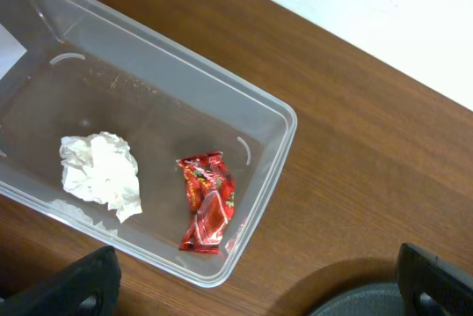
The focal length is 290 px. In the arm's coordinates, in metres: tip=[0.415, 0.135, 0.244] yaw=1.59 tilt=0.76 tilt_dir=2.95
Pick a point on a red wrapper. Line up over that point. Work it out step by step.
Red wrapper: pixel (209, 181)
Where the gripper would land: (218, 247)
Gap right in the image: about -0.014 m
Gap up in the image: about 0.071 m
Image right, in the arm's axes = (cos(yaw), sin(yaw)) = (cos(1.59), sin(1.59)) = (-0.019, 1.000)
Image up, in the arm's axes = (-sin(yaw), cos(yaw)) = (-1.000, -0.019)
Move = gap right * image right + gap up * image up = -0.014 * (-0.019, 1.000) + 0.071 * (-1.000, -0.019) = (-0.071, -0.015) m
Target = tip + move = (0.415, 0.135) + (-0.071, -0.015) = (0.344, 0.120) m
Length of the move = sqrt((-0.071)^2 + (-0.015)^2) = 0.073 m
Already lined up (within 0.02 m)? 0.073 >= 0.02, so no
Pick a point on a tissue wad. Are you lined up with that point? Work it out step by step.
Tissue wad: pixel (99, 180)
Where the gripper would land: (218, 247)
Gap right in the image: about -0.127 m
Gap up in the image: about 0.065 m
Image right, in the arm's axes = (cos(yaw), sin(yaw)) = (cos(1.59), sin(1.59)) = (-0.019, 1.000)
Image up, in the arm's axes = (-sin(yaw), cos(yaw)) = (-1.000, -0.019)
Move = gap right * image right + gap up * image up = -0.127 * (-0.019, 1.000) + 0.065 * (-1.000, -0.019) = (-0.063, -0.128) m
Target = tip + move = (0.415, 0.135) + (-0.063, -0.128) = (0.352, 0.007) m
Length of the move = sqrt((-0.063)^2 + (-0.128)^2) = 0.143 m
Lined up (within 0.02 m)? 0.143 >= 0.02, so no
